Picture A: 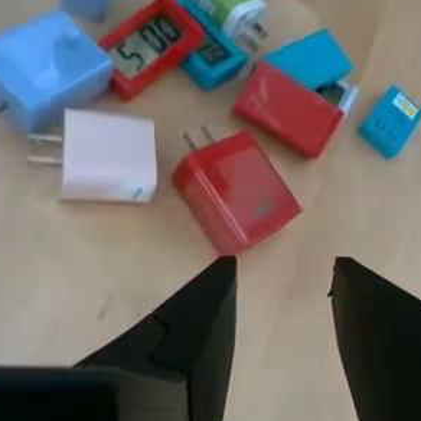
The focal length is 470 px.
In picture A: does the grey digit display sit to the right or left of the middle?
left
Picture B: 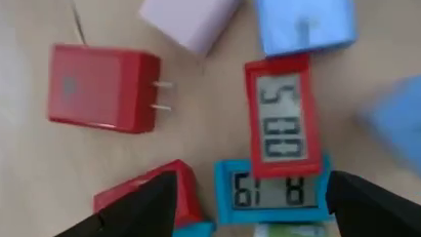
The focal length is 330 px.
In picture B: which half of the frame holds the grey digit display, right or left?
right
